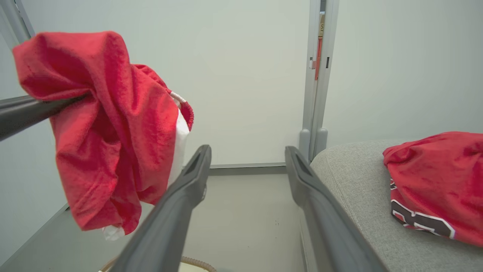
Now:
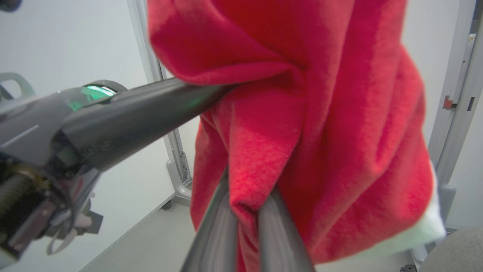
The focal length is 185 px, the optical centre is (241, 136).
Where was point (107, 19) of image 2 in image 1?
out of view
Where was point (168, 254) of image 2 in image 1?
[90, 249]
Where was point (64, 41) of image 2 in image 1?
out of view
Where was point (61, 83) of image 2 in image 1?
out of view
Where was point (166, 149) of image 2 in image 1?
hidden
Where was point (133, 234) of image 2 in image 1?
[43, 243]
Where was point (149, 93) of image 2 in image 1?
moved
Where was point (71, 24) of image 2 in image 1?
out of view
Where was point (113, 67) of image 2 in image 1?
out of view
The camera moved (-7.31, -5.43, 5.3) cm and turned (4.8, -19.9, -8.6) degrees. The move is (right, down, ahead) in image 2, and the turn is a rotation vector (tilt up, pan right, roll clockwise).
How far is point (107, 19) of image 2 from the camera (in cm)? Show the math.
Same point in image 1: out of view, so can't triangulate
Estimated depth ≈ 56.5 cm
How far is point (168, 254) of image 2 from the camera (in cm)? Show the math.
Same point in image 1: (90, 249)
Lens distortion: too large to triangulate
Estimated depth ≈ 66.4 cm
